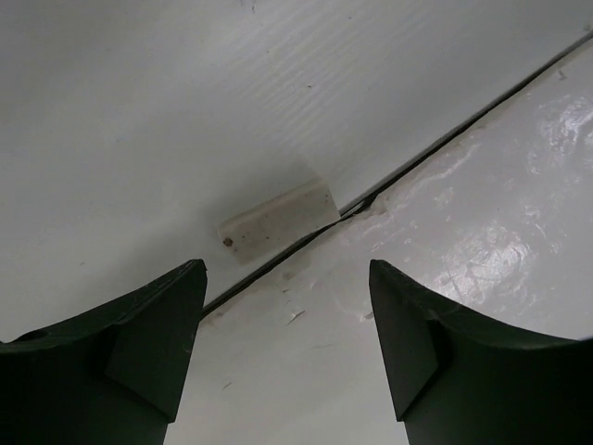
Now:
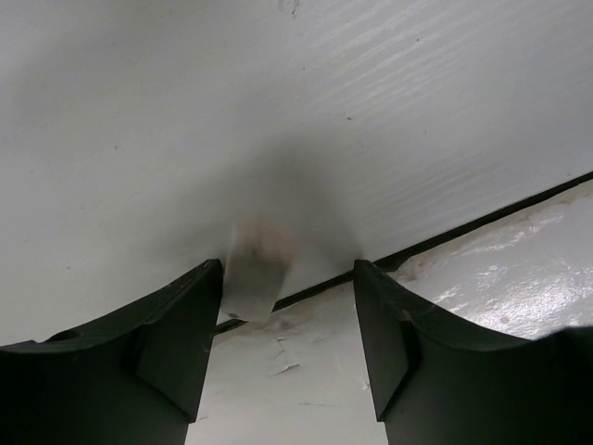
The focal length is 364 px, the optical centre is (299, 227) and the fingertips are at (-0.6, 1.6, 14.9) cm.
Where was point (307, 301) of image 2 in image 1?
[302, 250]
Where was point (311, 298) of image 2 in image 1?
[306, 247]
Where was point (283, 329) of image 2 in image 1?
[285, 280]
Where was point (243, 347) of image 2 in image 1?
[253, 304]
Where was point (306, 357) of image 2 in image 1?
[309, 302]
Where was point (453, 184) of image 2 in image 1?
[398, 128]
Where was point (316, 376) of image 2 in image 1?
[320, 318]
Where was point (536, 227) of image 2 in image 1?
[467, 151]
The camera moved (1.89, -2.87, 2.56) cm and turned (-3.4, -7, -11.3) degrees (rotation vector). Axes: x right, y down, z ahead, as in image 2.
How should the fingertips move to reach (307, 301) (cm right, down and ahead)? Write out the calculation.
Same point in image 1: (302, 250)
Lens distortion: small
With the camera's turn undone = (302, 250) rotated by (3.4, 7, 11.3) degrees = (344, 233)
Parallax in y = 233 - 301 = -68 px
Pixels from centre = 233 - 227 = 6 px
Depth = (focal length · move down - pixels from centre · move ahead) / parallax = (364 · (-2.87) - 6 · 2.56) / (-68) = (-1044.68 - 15.36) / (-68) = -1060.04 / (-68) = 15.6 cm
Right of the camera = (x - centre x) · depth / focal length = (307 - 299) · 15.6 / 364 = 0.3 cm
Down from the camera = (y - centre y) · depth / focal length = (301 - 227) · 15.6 / 364 = 3.2 cm
Offset = (right, down, depth) - fingertips = (0.3, 3.2, 15.6) - (-0.6, 1.6, 14.9) = (0.9, 1.6, 0.7) cm
Would closing now pinch that exact spot? maybe
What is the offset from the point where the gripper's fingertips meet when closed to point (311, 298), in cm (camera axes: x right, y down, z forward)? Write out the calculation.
Same point in image 1: (306, 247)
Lens distortion: small
With the camera's turn undone = (306, 247) rotated by (3.4, 7, 11.3) degrees = (349, 231)
Parallax in y = 231 - 298 = -67 px
Pixels from centre = 231 - 227 = 4 px
Depth = (focal length · move down - pixels from centre · move ahead) / parallax = (364 · (-2.87) - 4 · 2.56) / (-67) = (-1044.68 - 10.24) / (-67) = -1054.92 / (-67) = 15.7 cm
Right of the camera = (x - centre x) · depth / focal length = (311 - 299) · 15.7 / 364 = 0.5 cm
Down from the camera = (y - centre y) · depth / focal length = (298 - 227) · 15.7 / 364 = 3.1 cm
Offset = (right, down, depth) - fingertips = (0.5, 3.1, 15.7) - (-0.6, 1.6, 14.9) = (1.1, 1.5, 0.8) cm
Would closing now pinch that exact spot? maybe
